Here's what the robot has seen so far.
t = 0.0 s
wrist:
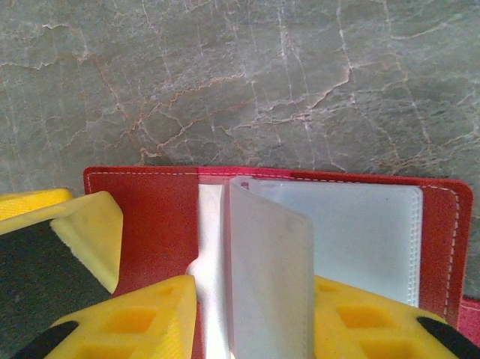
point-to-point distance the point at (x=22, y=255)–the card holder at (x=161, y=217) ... 5.9 cm.
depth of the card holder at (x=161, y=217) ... 13.7 cm.
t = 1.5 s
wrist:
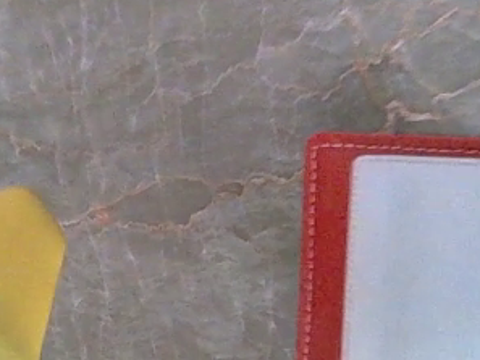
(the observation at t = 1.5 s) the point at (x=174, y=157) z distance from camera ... 21.5 cm.
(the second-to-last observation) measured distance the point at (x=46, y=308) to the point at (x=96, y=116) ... 11.0 cm.
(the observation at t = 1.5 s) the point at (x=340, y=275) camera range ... 17.8 cm.
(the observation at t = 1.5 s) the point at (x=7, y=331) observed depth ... 10.2 cm.
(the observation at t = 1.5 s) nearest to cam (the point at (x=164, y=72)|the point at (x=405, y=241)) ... The point at (x=405, y=241).
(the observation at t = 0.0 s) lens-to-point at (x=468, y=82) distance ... 8.8 cm.
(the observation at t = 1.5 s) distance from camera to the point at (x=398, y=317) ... 16.8 cm.
